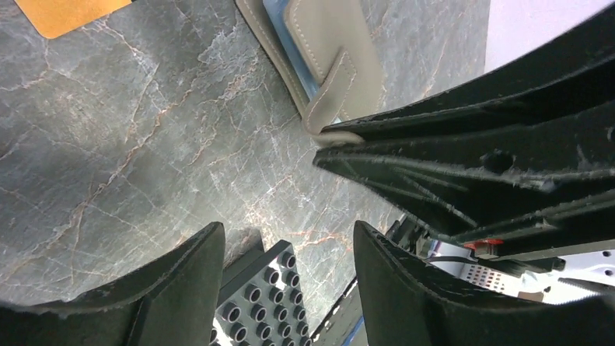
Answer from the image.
> Can you tell me the distance from the gripper's fingers to the olive-taupe card holder at <326, 26>?
About 4.4 inches.
